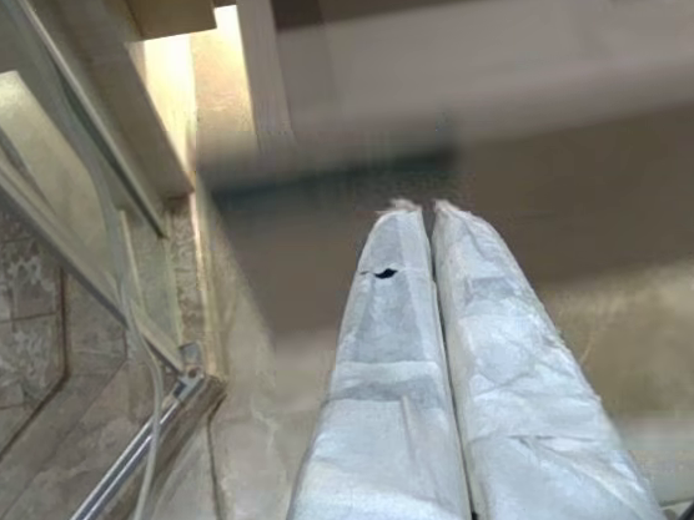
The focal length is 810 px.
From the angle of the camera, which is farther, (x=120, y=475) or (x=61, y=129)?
(x=120, y=475)

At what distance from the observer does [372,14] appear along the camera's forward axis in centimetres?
55.1

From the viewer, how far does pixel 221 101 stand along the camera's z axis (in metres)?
0.836

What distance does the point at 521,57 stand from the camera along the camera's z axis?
1.755 ft

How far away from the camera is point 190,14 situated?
1.952 ft

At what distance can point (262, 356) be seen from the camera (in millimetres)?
732

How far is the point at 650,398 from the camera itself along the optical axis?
0.707 metres

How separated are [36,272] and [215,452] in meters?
0.235

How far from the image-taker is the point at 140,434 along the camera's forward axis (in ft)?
2.181

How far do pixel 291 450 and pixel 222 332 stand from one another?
12.5cm

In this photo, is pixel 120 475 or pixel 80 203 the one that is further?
pixel 120 475

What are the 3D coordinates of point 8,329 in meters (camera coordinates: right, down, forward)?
(-0.302, 0.062, 0.718)

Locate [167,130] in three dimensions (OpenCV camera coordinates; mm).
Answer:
(-146, -104, 655)

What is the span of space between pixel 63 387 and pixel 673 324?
0.543 meters

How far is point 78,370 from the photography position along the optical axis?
0.703m

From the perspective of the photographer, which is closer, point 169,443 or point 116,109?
point 116,109

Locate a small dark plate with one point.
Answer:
(332, 173)

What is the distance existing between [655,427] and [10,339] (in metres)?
0.568
